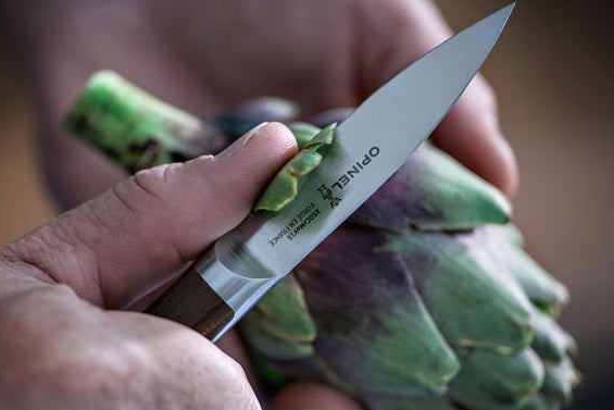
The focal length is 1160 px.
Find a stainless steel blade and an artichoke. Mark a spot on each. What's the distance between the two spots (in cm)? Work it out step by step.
Stainless steel blade: pixel (351, 166), depth ≈ 24.8 cm
Artichoke: pixel (384, 281), depth ≈ 28.6 cm
Difference in the image plane ≈ 2.8 cm
Depth difference = 28.6 - 24.8 = 3.8 cm
Total distance = √(difference in the image plane² + depth difference²) = √(2.8² + 3.8²) = 4.7 cm
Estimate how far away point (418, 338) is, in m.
0.285
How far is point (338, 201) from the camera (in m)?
0.248
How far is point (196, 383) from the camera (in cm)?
23.3
